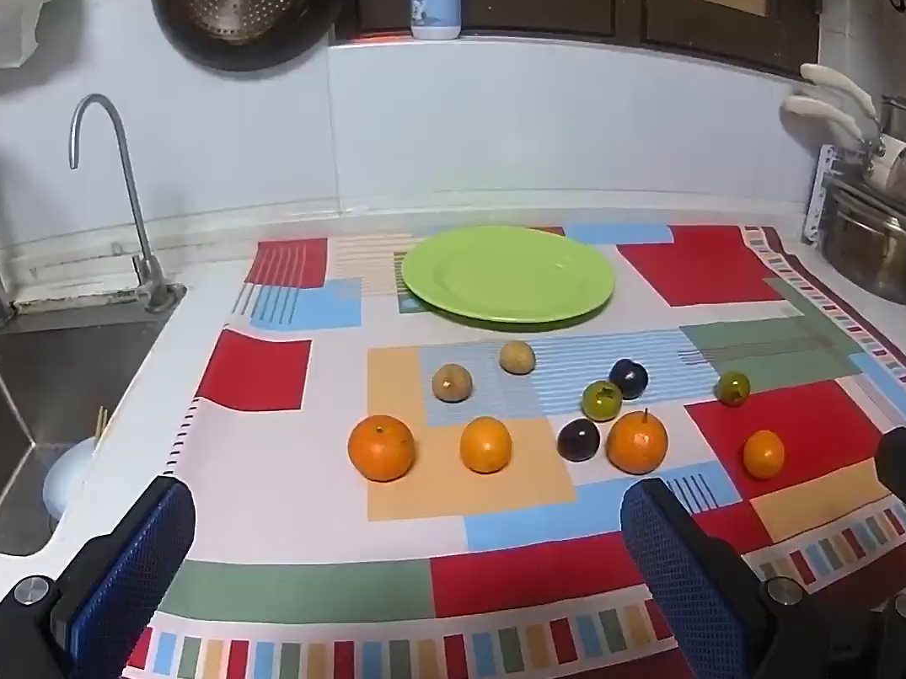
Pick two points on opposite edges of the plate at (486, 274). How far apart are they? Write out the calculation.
Actual size ≈ 21.6 cm
Edges: (402, 275), (613, 275)
Size in pixels = 613 − 402 = 211 px
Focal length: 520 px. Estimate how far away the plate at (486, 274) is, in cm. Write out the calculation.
Distance from the camera = focal length × actual size / size in pixels = 520 × 21.6 / 211 = 53.2 cm
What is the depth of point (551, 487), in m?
0.300
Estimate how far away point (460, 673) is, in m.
0.203
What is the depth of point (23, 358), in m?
0.547
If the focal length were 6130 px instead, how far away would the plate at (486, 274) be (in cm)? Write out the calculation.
Distance from the camera = focal length × actual size / size in pixels = 6130 × 21.6 / 211 = 627.5 cm
